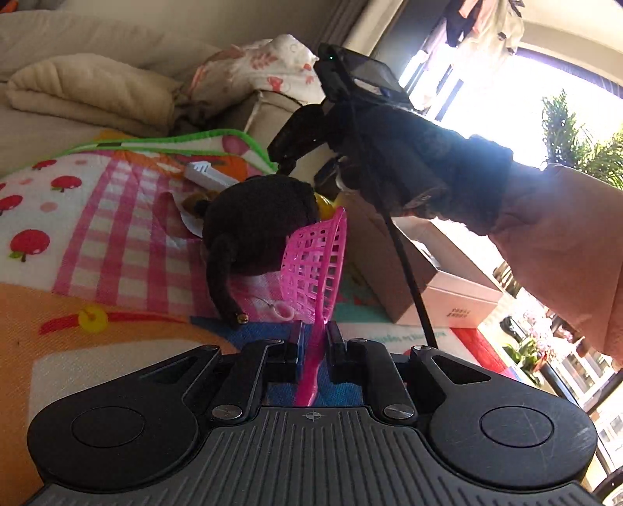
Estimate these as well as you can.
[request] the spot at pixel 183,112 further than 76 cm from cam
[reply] no
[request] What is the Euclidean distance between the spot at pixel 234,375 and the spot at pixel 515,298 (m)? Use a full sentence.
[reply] The 3D distance between the spot at pixel 234,375 and the spot at pixel 515,298 comes to 1.858 m.
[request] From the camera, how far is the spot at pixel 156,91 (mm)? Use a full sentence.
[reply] The range from the camera to the spot at pixel 156,91 is 467 mm.
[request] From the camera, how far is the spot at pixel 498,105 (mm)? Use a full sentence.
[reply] The distance between the lens and the spot at pixel 498,105 is 1837 mm.
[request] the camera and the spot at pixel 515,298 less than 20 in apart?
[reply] no
